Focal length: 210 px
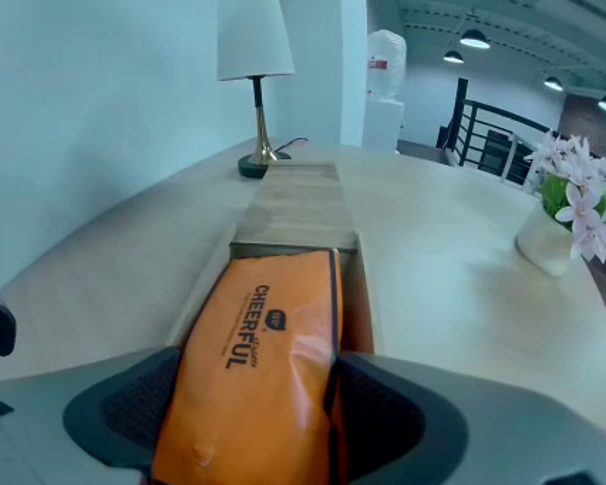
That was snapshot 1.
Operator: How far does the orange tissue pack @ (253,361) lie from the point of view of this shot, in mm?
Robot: 72 millimeters
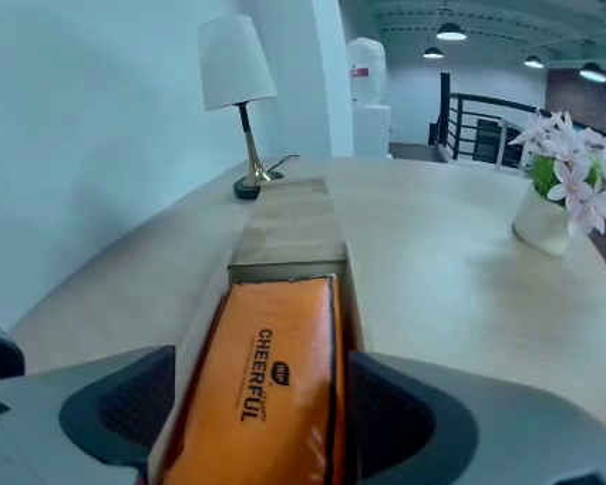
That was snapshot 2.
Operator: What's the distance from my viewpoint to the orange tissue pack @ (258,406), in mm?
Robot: 89 millimeters
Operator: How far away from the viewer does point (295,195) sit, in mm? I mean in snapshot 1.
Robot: 247 millimeters
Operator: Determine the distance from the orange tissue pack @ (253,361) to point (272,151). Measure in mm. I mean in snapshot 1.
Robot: 485 millimeters
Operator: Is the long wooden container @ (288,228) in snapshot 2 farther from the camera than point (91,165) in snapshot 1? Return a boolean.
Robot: false
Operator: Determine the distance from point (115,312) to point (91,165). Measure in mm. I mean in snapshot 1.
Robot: 361 millimeters
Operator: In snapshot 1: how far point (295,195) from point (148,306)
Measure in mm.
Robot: 216 millimeters
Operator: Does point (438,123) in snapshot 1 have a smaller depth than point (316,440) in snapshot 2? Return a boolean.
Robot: false
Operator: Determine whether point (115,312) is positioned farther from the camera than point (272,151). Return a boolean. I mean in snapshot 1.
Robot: false
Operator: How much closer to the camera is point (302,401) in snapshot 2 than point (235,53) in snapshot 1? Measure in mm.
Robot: 213 millimeters
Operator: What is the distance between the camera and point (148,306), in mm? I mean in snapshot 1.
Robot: 201 millimeters
